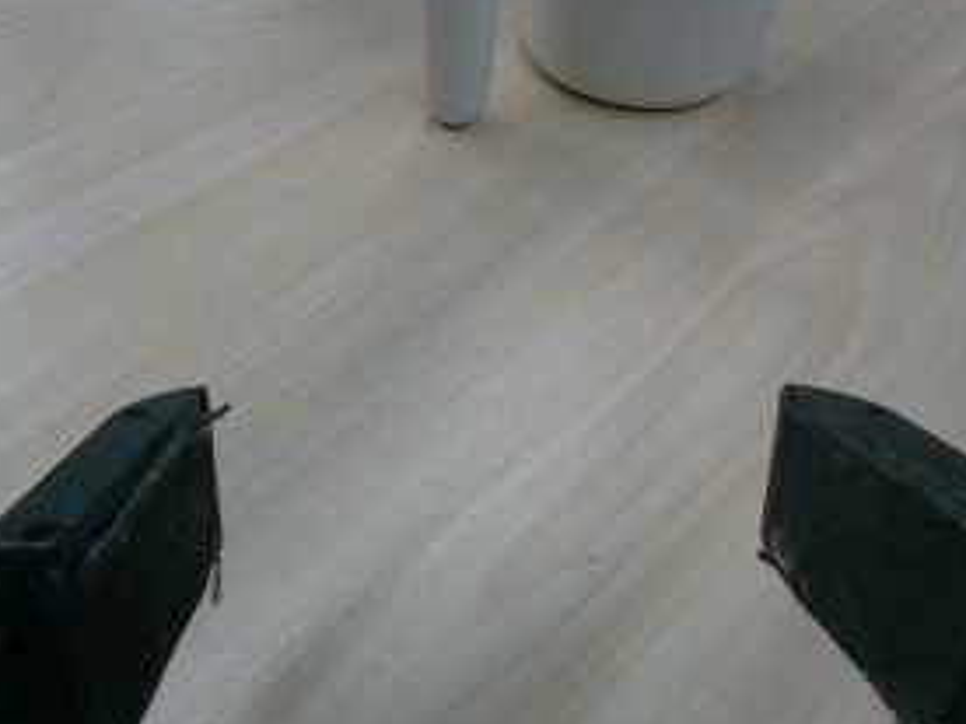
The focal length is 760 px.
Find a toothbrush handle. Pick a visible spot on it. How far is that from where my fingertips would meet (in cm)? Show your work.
Where the fingertips would meet: pixel (499, 425), depth ≈ 11.4 cm
Toothbrush handle: pixel (453, 1), depth ≈ 17.6 cm
Forward = object depth - fingertip depth = 17.6 - 11.4 = 6.2 cm
Right of the fingertips ≈ -0.5 cm
Down from the fingertips ≈ -9.5 cm
Straight-line distance = sqrt(forward^2 + right^2 + down^2) = sqrt(6.2^2 + (-0.5)^2 + (-9.5)^2) = 11.4 cm
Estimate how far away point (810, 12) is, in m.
0.251
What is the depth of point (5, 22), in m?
0.240
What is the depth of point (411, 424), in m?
0.152
